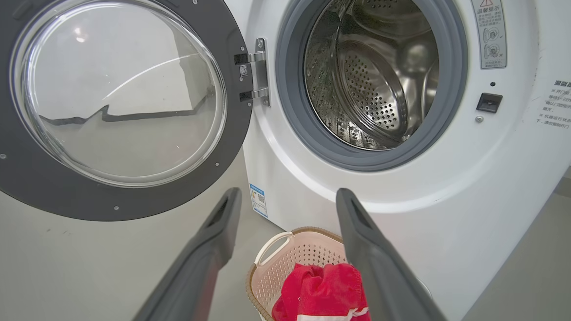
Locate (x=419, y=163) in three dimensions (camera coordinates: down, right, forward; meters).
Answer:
(0.005, 0.214, 0.390)

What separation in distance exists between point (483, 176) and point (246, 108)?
1.422ft

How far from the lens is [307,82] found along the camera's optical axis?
58.0 centimetres

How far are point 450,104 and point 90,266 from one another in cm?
95.2

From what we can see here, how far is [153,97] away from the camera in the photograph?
40.7 centimetres

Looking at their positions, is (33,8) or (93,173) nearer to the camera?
(33,8)

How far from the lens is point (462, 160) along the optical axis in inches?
13.56

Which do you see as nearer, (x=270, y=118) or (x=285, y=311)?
(x=285, y=311)

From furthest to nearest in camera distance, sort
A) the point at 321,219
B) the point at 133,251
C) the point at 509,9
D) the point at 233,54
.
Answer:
the point at 133,251, the point at 321,219, the point at 233,54, the point at 509,9

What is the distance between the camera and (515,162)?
0.954 ft

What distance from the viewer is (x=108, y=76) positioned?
13.92 inches

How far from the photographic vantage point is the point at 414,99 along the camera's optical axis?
2.250 ft

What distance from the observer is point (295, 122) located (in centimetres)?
54.5

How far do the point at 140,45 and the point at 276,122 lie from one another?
303 millimetres

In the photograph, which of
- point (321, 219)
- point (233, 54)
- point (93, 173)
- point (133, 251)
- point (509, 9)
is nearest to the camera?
point (509, 9)

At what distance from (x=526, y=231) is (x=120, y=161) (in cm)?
63.5

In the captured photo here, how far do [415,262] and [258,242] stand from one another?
434mm

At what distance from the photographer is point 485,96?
302 mm

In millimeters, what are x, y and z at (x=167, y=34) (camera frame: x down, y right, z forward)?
(-198, -187, 383)

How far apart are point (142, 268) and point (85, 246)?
10.16 inches

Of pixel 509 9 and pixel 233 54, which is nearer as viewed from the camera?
pixel 509 9

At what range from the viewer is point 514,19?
25.8cm

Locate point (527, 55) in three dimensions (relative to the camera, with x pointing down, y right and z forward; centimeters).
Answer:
(-11.4, 26.1, 25.8)
